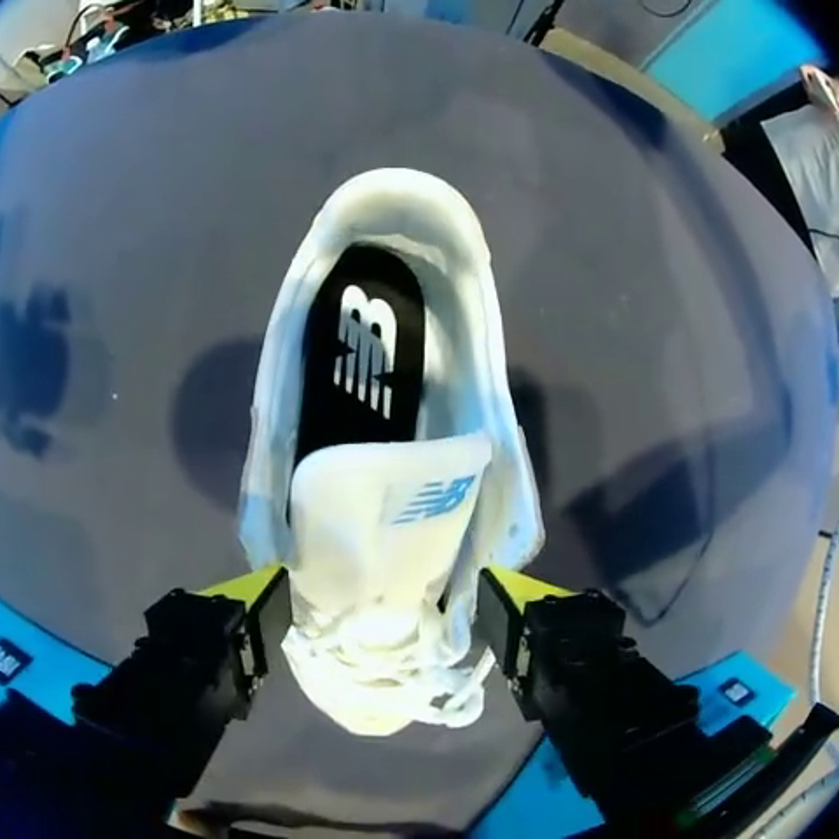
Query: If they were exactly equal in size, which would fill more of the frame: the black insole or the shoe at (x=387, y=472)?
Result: the shoe
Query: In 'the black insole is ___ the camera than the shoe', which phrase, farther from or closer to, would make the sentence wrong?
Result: closer to
